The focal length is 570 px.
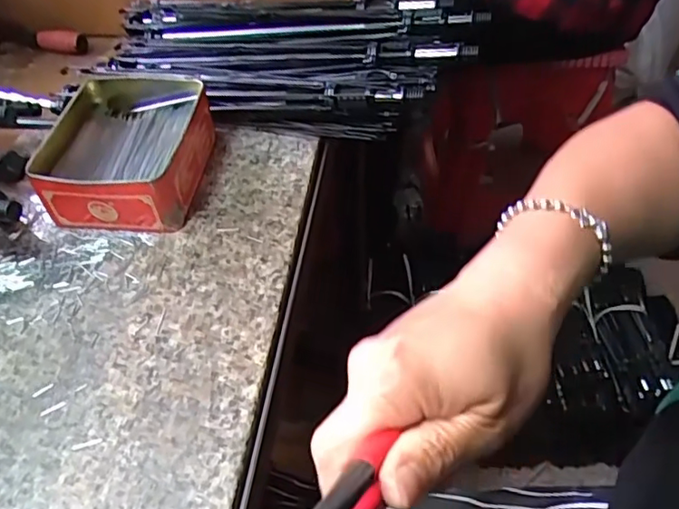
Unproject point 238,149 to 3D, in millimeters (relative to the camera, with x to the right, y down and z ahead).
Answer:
(-80, -83, 457)

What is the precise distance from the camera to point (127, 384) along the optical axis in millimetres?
326

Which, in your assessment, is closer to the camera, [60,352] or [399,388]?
[399,388]

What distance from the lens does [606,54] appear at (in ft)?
3.468

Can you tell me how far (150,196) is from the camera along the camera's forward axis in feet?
1.227

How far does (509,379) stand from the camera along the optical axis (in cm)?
21.2

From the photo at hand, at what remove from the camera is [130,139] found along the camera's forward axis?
1.462ft

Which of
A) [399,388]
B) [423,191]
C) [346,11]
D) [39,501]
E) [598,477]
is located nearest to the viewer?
[399,388]

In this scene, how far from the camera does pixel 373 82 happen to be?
437 millimetres

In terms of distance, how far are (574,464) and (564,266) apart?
3.151 ft

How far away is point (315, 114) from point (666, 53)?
7.460ft

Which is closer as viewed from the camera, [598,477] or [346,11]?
[346,11]

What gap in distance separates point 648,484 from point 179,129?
0.385 meters

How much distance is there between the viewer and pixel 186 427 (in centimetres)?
30.9

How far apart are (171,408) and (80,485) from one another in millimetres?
56

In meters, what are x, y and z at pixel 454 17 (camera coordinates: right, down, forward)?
(0.094, -0.193, 0.467)

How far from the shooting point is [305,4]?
49.8cm

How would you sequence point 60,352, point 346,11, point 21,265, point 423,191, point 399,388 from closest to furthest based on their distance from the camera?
point 399,388 < point 60,352 < point 21,265 < point 346,11 < point 423,191

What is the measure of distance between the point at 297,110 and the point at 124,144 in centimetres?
13.6

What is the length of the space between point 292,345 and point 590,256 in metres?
0.844

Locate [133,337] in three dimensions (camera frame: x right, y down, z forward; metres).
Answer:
(-0.125, 0.050, 0.348)

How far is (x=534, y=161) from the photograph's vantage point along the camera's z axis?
1.583 m

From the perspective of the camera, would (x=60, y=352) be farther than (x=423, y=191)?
No
